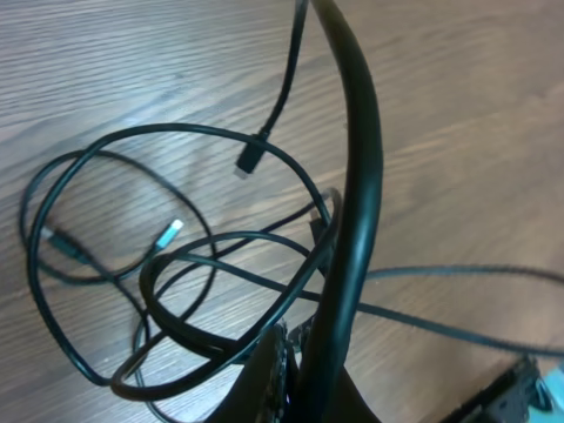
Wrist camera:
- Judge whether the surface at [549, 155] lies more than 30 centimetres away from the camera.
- Yes
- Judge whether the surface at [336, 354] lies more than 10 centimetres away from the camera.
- No
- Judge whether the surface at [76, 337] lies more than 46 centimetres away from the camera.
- No
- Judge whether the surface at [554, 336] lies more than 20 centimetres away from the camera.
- Yes
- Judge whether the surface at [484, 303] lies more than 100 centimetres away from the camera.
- No
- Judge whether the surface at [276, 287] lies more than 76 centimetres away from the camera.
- No
